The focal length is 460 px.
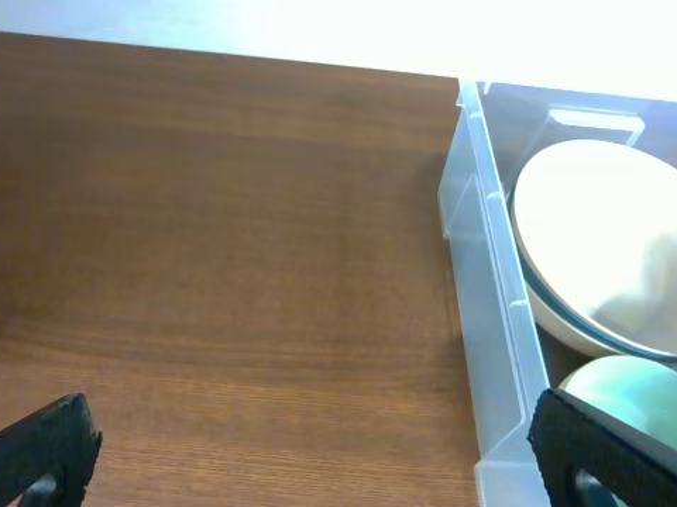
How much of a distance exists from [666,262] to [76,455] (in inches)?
19.17

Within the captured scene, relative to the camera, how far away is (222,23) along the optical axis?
1.812 feet

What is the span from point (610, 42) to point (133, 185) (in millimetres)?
583

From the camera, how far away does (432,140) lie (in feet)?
1.748

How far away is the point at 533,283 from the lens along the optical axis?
1.167 ft

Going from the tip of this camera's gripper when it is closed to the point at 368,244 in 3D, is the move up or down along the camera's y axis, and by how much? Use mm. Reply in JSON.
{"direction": "up", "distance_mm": 43}

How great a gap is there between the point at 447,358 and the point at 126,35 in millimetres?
541

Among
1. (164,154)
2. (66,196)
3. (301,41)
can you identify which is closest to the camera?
(66,196)

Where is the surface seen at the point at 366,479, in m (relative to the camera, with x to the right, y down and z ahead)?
(0.019, 0.160, 0.324)

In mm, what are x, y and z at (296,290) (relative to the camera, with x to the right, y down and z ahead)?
(-37, 33, 401)

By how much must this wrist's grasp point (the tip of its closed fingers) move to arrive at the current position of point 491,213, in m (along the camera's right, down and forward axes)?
(0.105, -0.060, 0.210)

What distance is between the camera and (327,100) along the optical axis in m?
0.551

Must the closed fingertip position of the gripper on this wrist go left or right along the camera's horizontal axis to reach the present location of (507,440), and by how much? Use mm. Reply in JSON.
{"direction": "right", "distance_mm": 108}

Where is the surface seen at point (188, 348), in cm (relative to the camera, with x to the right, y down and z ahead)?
(-12.0, 7.6, 36.0)

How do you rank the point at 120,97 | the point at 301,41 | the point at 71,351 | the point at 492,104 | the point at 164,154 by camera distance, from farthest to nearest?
the point at 301,41
the point at 120,97
the point at 164,154
the point at 492,104
the point at 71,351

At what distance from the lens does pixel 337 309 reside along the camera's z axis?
1.300 feet

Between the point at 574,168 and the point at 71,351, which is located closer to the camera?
the point at 71,351

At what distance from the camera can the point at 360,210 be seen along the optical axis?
46.0cm

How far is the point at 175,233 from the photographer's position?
16.55 inches

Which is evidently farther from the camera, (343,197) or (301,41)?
(301,41)

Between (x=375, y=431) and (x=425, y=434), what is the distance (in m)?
0.038

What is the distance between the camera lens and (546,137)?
427mm

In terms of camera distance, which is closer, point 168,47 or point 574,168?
point 574,168

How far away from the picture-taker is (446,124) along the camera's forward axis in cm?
55.0

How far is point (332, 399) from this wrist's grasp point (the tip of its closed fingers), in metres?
0.269

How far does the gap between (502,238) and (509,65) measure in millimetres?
402

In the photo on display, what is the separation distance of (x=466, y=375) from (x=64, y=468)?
33.8cm
